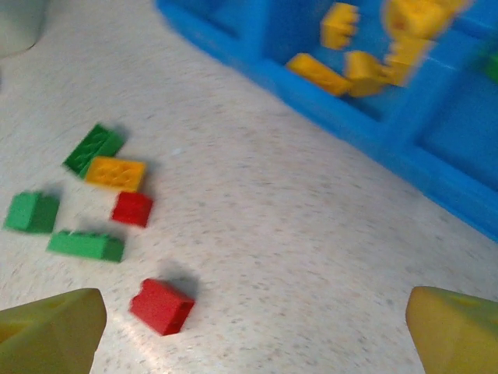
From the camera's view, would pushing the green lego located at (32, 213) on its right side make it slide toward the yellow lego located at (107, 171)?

No

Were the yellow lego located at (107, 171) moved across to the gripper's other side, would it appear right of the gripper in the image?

Yes

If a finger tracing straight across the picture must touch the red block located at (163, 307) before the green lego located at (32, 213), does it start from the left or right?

Right

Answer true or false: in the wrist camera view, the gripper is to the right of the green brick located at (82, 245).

True

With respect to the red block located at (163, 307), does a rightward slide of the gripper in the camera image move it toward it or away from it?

Away from it

